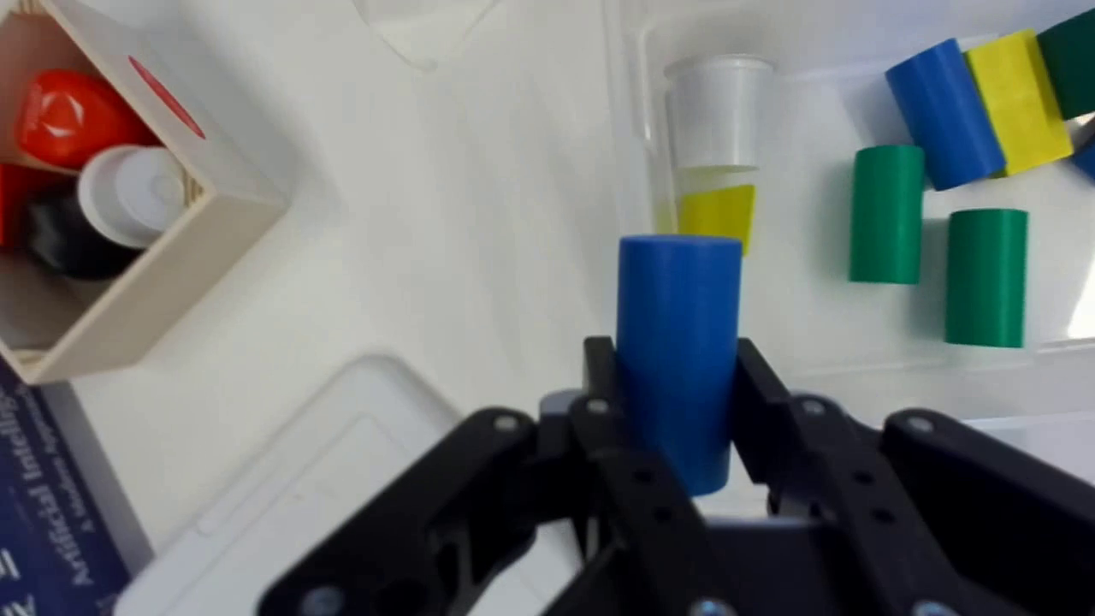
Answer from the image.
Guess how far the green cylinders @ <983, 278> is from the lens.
274 mm
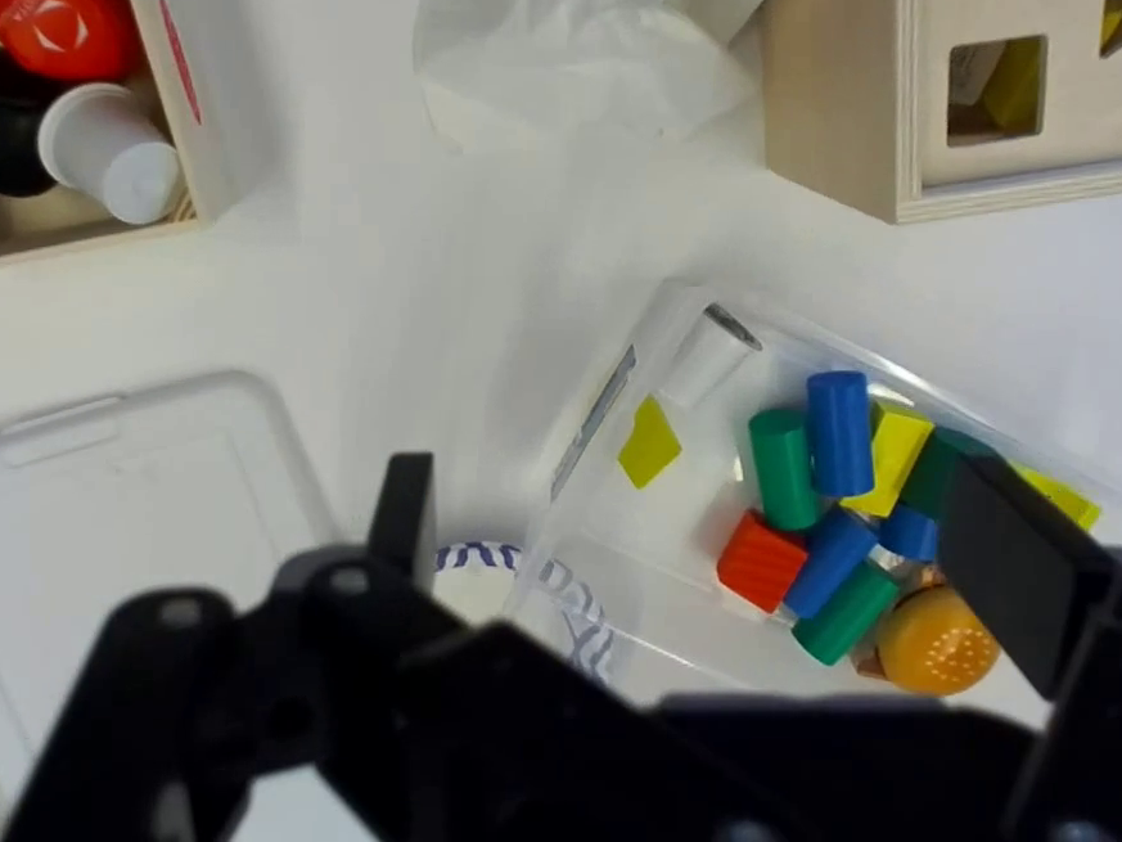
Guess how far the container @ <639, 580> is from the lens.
541 mm
